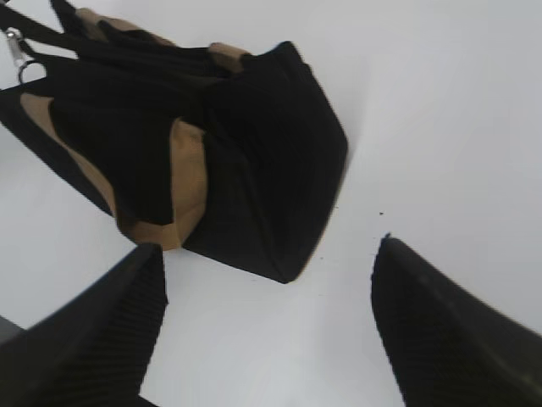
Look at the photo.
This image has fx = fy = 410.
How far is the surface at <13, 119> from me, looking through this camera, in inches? 13.6 in from the camera.
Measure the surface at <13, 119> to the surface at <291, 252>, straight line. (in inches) approx 10.4 in
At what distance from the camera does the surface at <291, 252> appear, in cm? 39.4 cm from the camera.
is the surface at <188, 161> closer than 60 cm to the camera yes
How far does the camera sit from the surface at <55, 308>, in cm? That's 45.8 cm.
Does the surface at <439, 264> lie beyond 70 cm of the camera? no
